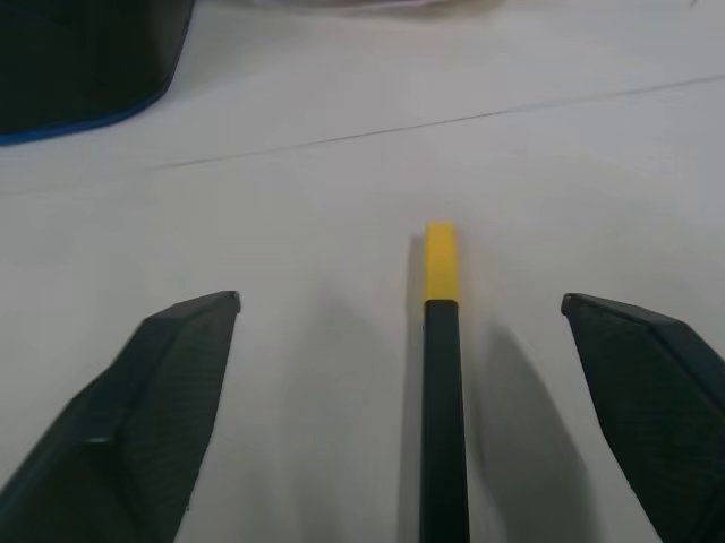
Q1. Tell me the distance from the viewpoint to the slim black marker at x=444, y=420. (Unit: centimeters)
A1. 10.3 centimeters.

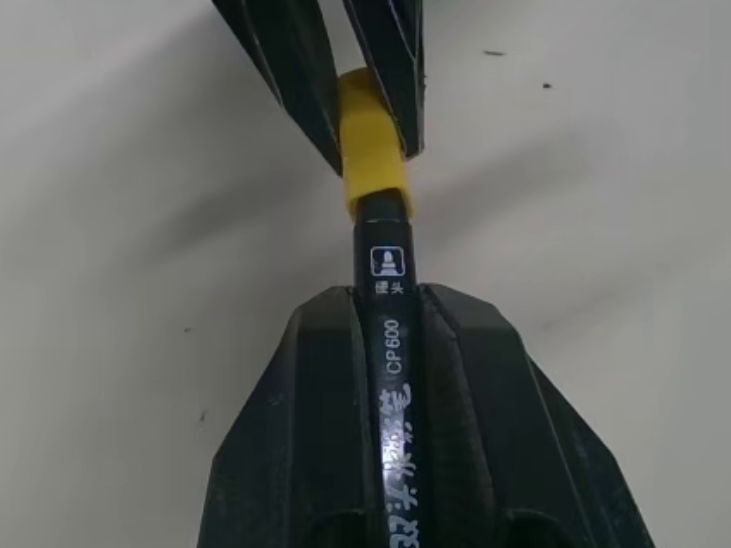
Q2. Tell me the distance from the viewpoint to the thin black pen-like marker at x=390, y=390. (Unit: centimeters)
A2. 8.4 centimeters.

